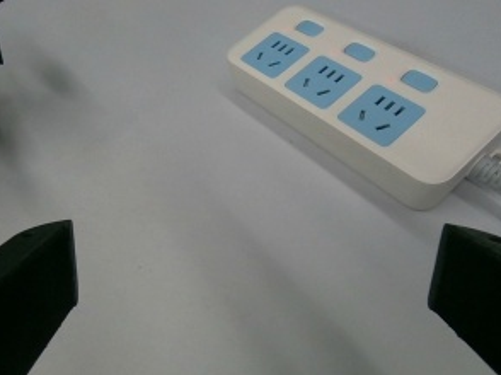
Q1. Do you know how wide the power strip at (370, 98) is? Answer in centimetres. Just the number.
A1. 7.5

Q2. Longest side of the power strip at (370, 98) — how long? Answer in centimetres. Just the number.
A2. 16.3

